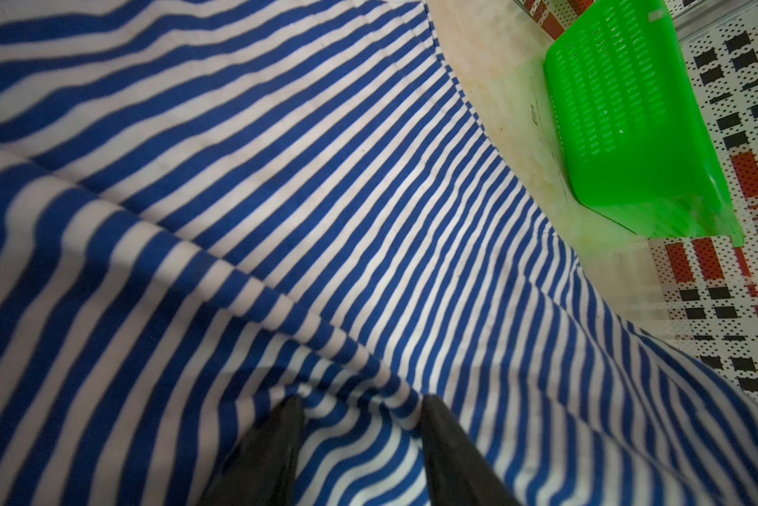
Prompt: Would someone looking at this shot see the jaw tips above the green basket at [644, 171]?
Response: No.

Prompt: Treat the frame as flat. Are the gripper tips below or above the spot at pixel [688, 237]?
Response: In the frame, the gripper tips are below the spot at pixel [688, 237].

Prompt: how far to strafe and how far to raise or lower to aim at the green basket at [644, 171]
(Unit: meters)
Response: Translate 0.263 m right and 0.032 m up.

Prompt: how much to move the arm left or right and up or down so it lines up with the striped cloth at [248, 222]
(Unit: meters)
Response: Move 0.037 m left and 0.052 m up.

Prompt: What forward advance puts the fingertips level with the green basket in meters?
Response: 0.195 m in the pointing direction.

